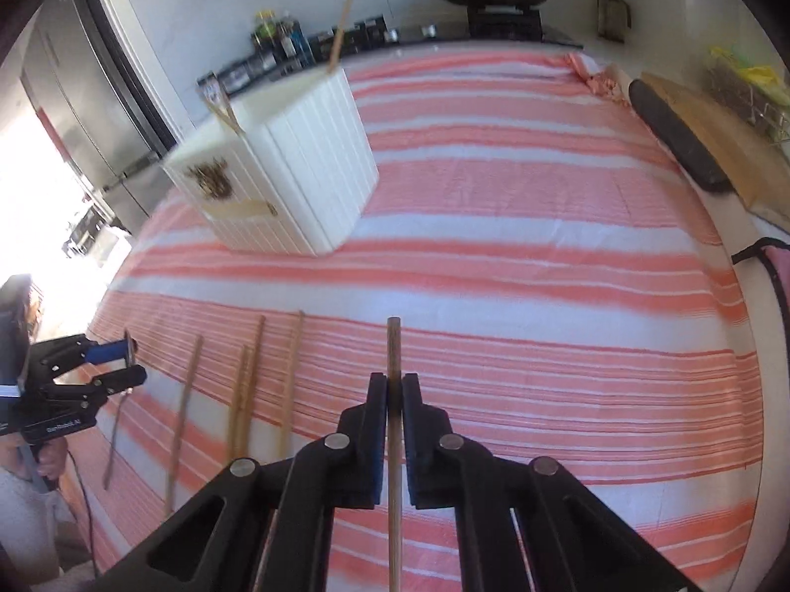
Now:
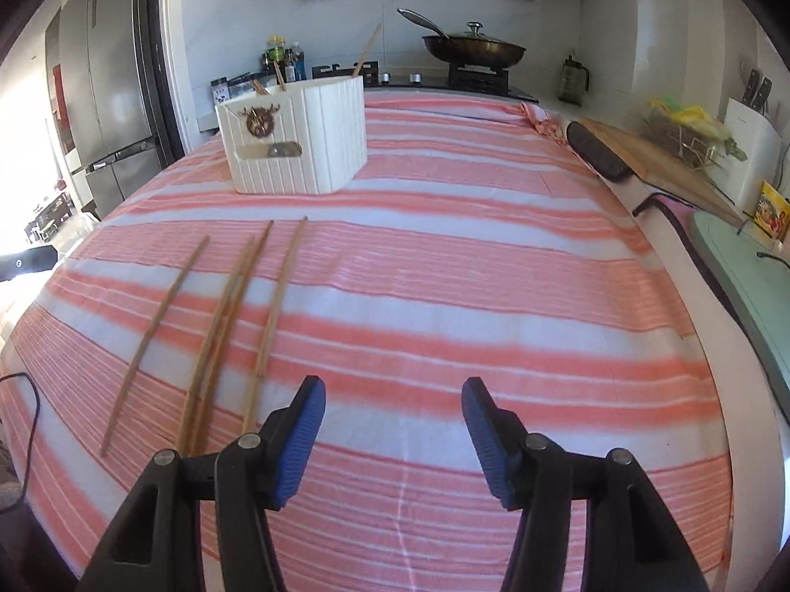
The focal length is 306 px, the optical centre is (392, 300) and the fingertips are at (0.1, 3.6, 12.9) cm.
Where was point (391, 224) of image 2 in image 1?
[411, 320]
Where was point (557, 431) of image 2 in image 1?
out of view
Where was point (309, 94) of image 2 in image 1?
[255, 139]
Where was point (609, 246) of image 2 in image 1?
[701, 328]
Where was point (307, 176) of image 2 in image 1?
[294, 236]
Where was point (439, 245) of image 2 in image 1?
[478, 361]
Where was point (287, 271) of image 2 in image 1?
[288, 412]
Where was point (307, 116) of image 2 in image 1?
[264, 168]
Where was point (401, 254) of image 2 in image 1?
[426, 384]
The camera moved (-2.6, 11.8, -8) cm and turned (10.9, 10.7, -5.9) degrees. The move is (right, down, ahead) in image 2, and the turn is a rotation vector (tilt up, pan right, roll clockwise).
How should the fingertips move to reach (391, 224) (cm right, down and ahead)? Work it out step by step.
In image 1: (411, 320)
Lens distortion: small
Without the rotation = (411, 320) rotated by (-10.9, -10.7, 5.9) degrees = (348, 379)
Parallax in y = 379 − 224 = 155 px
Pixels from centre = 379 − 300 = 79 px
Depth = (focal length × move down − pixels from centre × move ahead) / parallax = (306 × 11.8 − 79 × (-8)) / 155 = (3610.8 − (-632)) / 155 = 4242.8 / 155 = 27.4 cm
Right of the camera = (x − centre x) × depth / focal length = (391 − 392) × 27.4 / 306 = -0.1 cm
Down from the camera = (y − centre y) × depth / focal length = (224 − 300) × 27.4 / 306 = -6.8 cm
Offset = (right, down, depth) − fingertips = (-0.1, -6.8, 27.4) − (0.1, 3.6, 12.9) = (-0.2, -10.4, 14.5) cm
Between the fingers? no
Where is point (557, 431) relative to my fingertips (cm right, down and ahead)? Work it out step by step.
In image 1: out of view, so can't triangulate
Depth by eye ≈ 13.6 cm
Right of the camera ≈ 8.9 cm
Down from the camera ≈ 7.1 cm
Offset = (right, down, depth) − fingertips = (8.9, 7.1, 13.6) − (0.1, 3.6, 12.9) = (8.8, 3.5, 0.7) cm
Between the fingers? no
